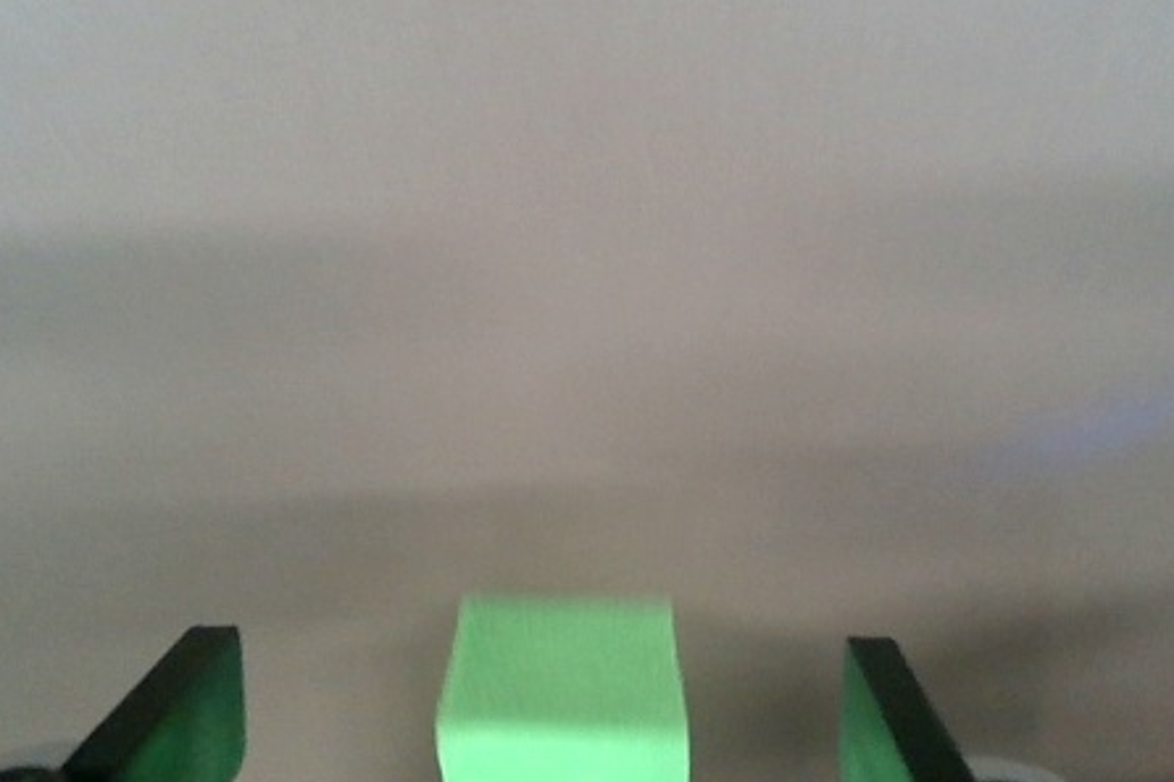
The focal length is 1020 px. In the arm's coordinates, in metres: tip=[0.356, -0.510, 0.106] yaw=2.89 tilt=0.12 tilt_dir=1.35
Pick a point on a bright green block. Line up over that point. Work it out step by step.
Bright green block: pixel (561, 717)
Going straight down, the gripper lands at: (568, 439)
Error right in the picture ~ 0.000 m
Error up in the picture ~ -0.042 m
Picture right, in the arm's axes = (cos(yaw), sin(yaw)) = (cos(2.89), sin(2.89)) = (-0.969, 0.249)
Picture up, in the arm's axes = (-sin(yaw), cos(yaw)) = (-0.249, -0.969)
Move = error right * picture right + error up * picture up = 0.000 * (-0.969, 0.249) + (-0.042) * (-0.249, -0.969) = (0.010, 0.041) m
New position = tip + move = (0.356, -0.510) + (0.010, 0.041) = (0.366, -0.469) m
Length of the move = sqrt(0.010**2 + 0.041**2) = 0.042 m
Lined up before moving (within 0.02 m)? 0.042 >= 0.02, so no
